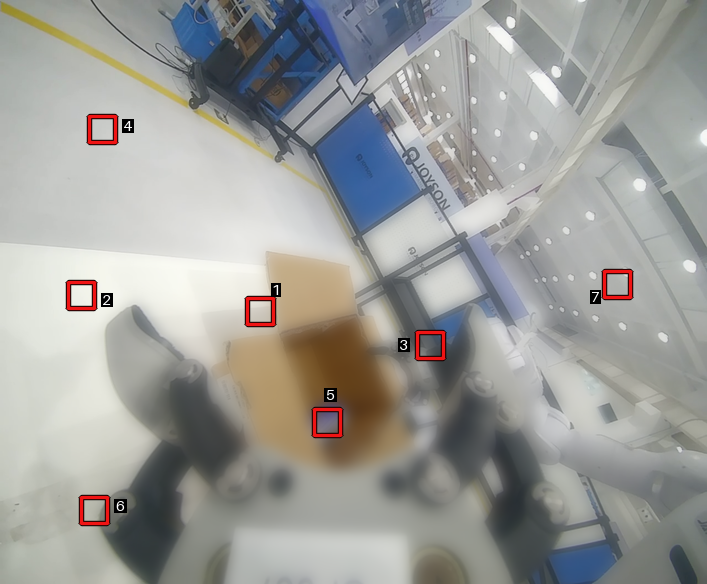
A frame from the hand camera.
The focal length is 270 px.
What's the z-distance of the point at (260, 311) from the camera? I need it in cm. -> 61.3 centimetres.
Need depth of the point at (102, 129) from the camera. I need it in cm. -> 119.6 centimetres.
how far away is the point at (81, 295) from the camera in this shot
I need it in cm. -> 33.0 centimetres.
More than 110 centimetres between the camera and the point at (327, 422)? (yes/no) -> No.
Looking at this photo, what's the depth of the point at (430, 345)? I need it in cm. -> 121.6 centimetres.
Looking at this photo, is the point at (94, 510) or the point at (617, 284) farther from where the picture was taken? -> The point at (617, 284).
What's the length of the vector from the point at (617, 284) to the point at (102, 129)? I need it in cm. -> 673.6 centimetres.
